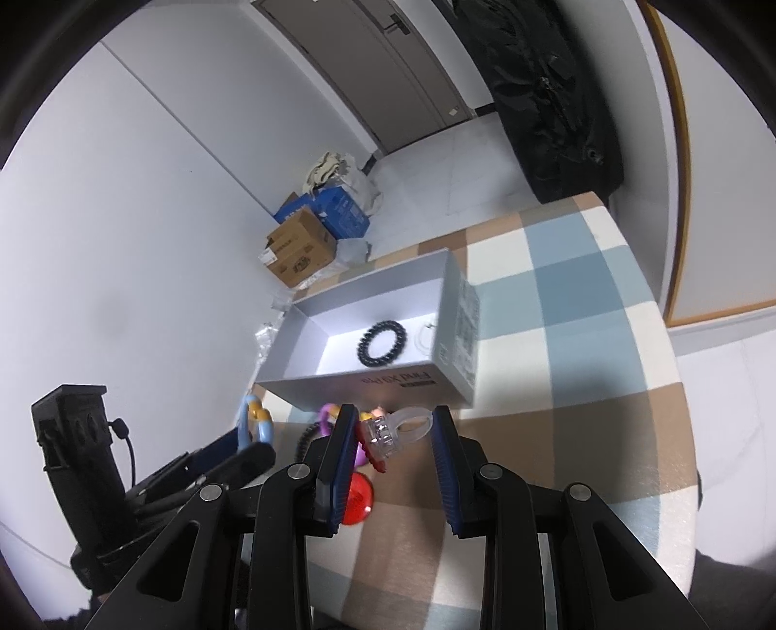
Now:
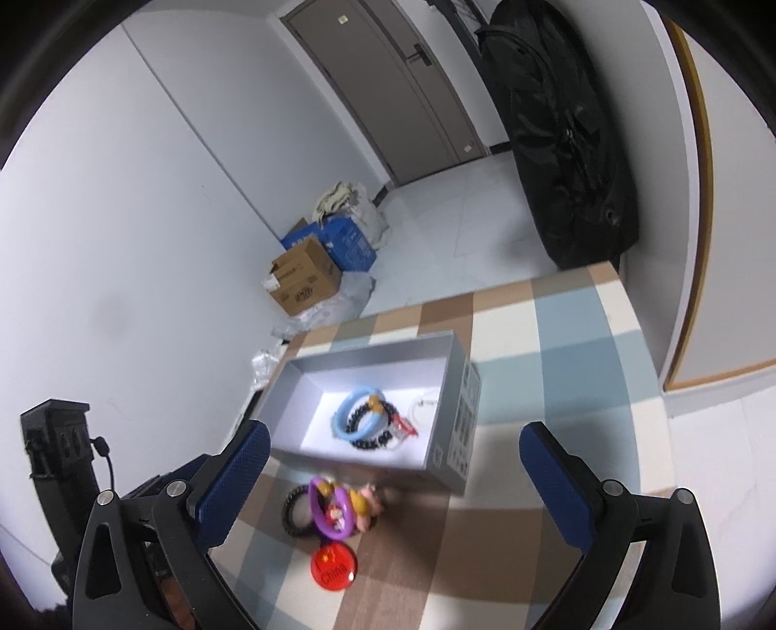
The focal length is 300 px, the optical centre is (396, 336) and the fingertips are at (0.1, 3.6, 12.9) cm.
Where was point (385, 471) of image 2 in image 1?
[394, 376]
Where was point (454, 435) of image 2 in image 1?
[458, 341]
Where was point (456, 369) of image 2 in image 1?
[453, 279]
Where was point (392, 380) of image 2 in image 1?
[395, 307]
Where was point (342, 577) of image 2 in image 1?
[359, 508]
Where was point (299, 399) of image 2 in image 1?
[307, 339]
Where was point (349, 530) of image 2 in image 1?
[362, 457]
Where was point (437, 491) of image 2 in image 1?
[447, 401]
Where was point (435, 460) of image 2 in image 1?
[441, 356]
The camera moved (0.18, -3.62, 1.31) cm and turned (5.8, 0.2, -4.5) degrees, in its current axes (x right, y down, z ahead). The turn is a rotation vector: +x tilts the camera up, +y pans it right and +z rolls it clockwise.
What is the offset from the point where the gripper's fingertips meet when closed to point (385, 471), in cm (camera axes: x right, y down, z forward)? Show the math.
Match in image 1: (394, 376)
Lens distortion: too large to triangulate
Depth by eye ~ 16.2 cm
Right of the camera ~ -0.6 cm
Down from the camera ~ 7.8 cm
From the fingertips = (right, down, depth) - fingertips = (-0.6, 7.8, 16.2) - (0.1, 3.6, 12.9) = (-0.7, 4.2, 3.3) cm
Would closing now pinch that exact spot? no
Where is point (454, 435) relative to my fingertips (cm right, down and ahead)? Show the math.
Match in image 1: (458, 341)
Lens distortion: too large to triangulate
Depth by eye ~ 17.6 cm
Right of the camera ~ 3.6 cm
Down from the camera ~ 6.2 cm
From the fingertips = (right, down, depth) - fingertips = (3.6, 6.2, 17.6) - (0.1, 3.6, 12.9) = (3.5, 2.6, 4.7) cm
Would closing now pinch that exact spot? no
